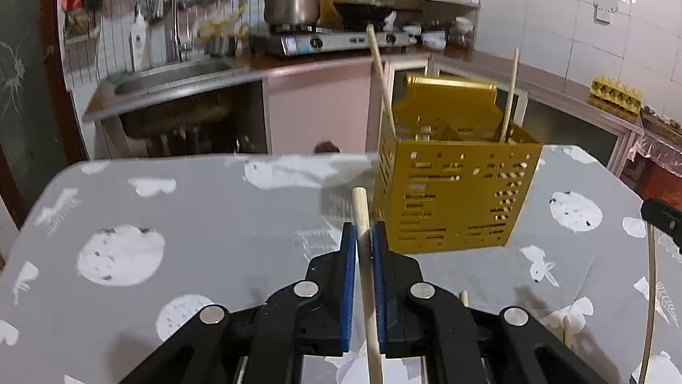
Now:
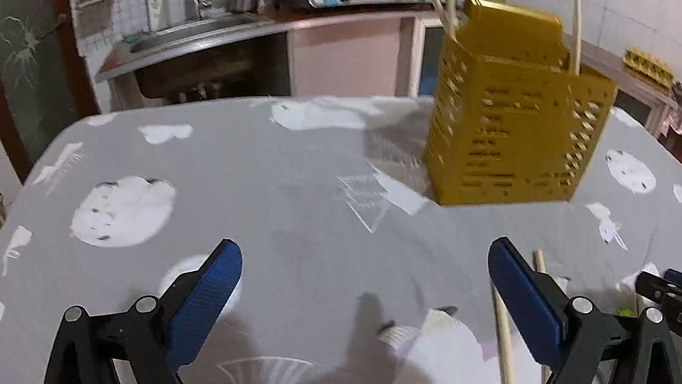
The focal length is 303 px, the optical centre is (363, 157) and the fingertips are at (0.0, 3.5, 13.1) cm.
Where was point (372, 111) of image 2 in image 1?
[329, 171]
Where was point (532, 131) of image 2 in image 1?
[457, 194]
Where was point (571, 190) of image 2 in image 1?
[505, 236]
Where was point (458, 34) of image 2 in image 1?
[394, 110]
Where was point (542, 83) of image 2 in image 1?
[462, 155]
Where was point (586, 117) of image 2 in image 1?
[510, 177]
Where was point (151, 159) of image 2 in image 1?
[141, 209]
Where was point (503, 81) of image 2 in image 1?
[425, 158]
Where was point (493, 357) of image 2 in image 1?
[416, 377]
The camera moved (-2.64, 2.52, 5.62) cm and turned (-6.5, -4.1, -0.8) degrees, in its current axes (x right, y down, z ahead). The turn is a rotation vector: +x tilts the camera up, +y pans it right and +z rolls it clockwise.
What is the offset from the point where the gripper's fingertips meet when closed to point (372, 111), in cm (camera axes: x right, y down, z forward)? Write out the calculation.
In image 1: (329, 171)
Lens distortion: small
Corrected for the turn = (329, 171) rotated by (6.5, 4.1, 0.8) degrees = (351, 136)
Disparity in y = 136 − 111 = 25 px
Pixels from centre = 136 − 157 = -21 px
Depth = (focal length × move down − pixels from centre × move ahead) ÷ disparity = (303 × 2.52 − (-21) × 5.62) ÷ 25 = (763.56 − (-118.02)) ÷ 25 = 881.58 ÷ 25 = 35.3 cm
Right of the camera ≈ 1.1 cm
Down from the camera ≈ -5.5 cm
Offset = (right, down, depth) − fingertips = (1.1, -5.5, 35.3) − (0.0, 3.5, 13.1) = (1.1, -9.0, 22.2) cm
Between the fingers? no
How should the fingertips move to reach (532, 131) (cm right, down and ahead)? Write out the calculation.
In image 1: (457, 194)
Lens distortion: too large to triangulate
Depth ≈ 20.9 cm
Right of the camera ≈ 13.2 cm
Down from the camera ≈ -2.1 cm
Offset = (right, down, depth) − fingertips = (13.2, -2.1, 20.9) − (0.0, 3.5, 13.1) = (13.2, -5.6, 7.8) cm
Between the fingers? no
